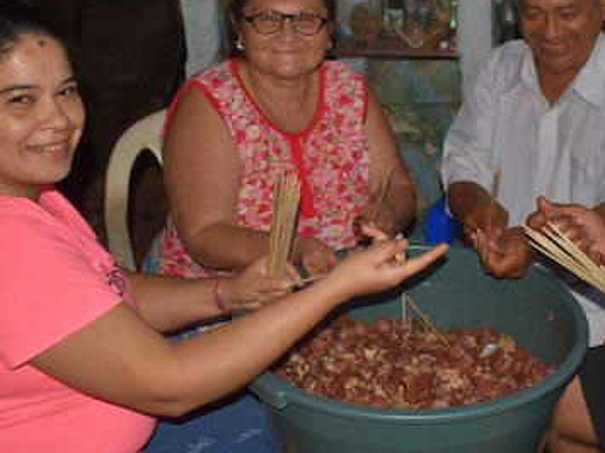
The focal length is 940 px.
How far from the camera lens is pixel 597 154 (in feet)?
8.69

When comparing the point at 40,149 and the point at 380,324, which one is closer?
the point at 40,149

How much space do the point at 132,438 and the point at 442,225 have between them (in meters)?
1.35

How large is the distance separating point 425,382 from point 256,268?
45 cm

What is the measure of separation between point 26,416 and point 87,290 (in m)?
0.29

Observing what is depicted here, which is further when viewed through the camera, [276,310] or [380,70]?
[380,70]

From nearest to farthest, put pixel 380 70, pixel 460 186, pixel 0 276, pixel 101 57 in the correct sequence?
pixel 0 276 < pixel 460 186 < pixel 380 70 < pixel 101 57

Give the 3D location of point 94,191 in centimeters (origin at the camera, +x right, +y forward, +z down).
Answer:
(-114, 541, -20)

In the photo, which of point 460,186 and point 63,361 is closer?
point 63,361

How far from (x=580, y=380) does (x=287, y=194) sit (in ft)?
3.03

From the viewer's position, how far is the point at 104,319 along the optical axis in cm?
169

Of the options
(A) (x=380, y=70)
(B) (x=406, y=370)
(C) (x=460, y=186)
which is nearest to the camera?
(B) (x=406, y=370)

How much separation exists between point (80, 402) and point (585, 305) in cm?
149

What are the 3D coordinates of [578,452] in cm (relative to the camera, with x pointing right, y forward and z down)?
(72, 243, 59)

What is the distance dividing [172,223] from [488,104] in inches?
40.1

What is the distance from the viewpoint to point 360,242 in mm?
2516

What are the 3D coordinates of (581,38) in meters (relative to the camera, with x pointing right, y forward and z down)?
(0.79, 2.55, -0.53)

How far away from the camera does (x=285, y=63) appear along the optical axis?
2534 millimetres

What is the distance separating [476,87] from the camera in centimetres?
290

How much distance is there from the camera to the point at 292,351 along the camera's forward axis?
2.29 meters

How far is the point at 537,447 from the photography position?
184cm

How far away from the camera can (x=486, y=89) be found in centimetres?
288

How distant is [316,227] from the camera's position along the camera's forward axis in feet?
8.90
